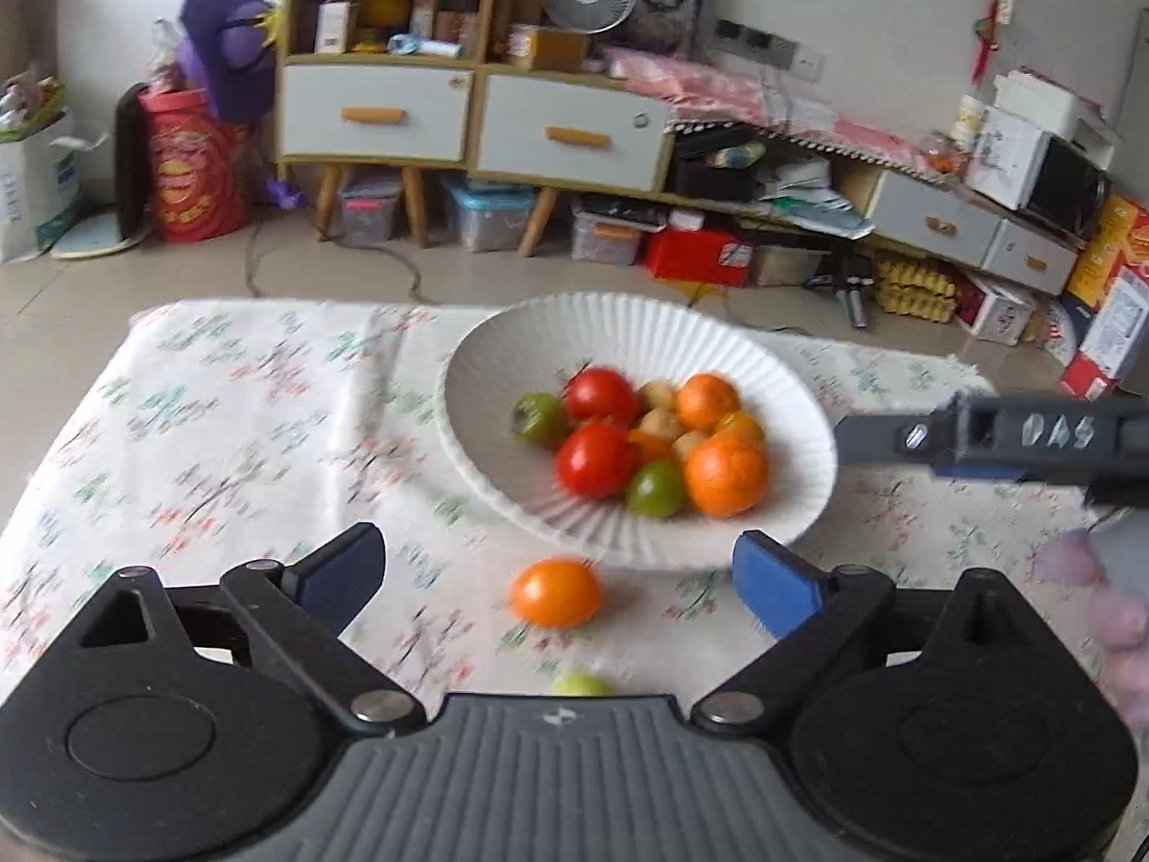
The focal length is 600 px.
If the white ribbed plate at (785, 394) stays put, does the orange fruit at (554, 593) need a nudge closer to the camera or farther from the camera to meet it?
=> farther
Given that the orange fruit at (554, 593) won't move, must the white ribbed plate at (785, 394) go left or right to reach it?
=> left
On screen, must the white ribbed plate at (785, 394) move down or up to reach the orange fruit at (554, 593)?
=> down
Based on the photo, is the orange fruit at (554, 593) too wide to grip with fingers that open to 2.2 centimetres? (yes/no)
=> yes
